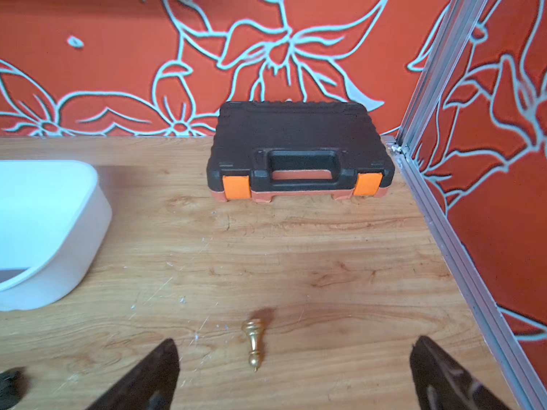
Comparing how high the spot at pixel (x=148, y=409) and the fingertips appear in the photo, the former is lower.
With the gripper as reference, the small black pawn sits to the left.
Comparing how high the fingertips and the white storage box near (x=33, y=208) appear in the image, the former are lower.
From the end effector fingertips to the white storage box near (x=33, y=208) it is 44.2cm.
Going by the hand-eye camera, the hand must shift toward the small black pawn down.
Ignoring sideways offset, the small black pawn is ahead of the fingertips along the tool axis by 6.5cm.
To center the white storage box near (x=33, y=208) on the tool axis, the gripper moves 36.8cm left and 6.0cm down.
